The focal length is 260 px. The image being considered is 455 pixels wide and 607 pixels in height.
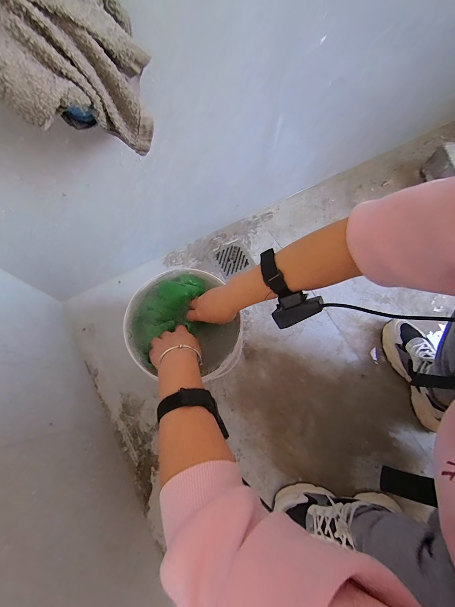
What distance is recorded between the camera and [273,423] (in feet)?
1.927

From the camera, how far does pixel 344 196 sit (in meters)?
0.798

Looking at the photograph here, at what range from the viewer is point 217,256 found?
72.9cm

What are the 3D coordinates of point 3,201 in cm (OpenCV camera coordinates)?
(-33.3, -15.1, 37.9)

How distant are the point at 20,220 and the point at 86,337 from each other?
1.014ft

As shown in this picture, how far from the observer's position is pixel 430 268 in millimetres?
236

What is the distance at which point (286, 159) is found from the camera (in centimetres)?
90.4

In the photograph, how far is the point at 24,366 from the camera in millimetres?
412

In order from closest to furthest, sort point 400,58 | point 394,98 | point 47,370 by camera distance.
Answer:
point 47,370 → point 400,58 → point 394,98

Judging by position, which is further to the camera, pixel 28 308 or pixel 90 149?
pixel 28 308

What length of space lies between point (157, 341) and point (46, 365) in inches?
8.33

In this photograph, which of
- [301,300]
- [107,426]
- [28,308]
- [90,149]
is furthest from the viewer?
[107,426]

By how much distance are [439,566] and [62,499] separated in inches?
16.57

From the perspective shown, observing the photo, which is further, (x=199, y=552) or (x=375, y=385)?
(x=375, y=385)

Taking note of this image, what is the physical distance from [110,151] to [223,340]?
0.358m

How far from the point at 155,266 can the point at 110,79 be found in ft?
1.600

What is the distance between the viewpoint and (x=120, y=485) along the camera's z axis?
0.498 meters

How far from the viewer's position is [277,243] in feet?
2.423

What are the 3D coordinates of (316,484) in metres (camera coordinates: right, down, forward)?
(0.191, 0.388, 0.550)

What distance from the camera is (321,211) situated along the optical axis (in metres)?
0.778

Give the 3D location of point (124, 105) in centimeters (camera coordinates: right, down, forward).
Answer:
(-11.2, -21.5, 27.8)

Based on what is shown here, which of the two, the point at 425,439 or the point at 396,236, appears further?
the point at 425,439

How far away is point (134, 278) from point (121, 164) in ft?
1.074
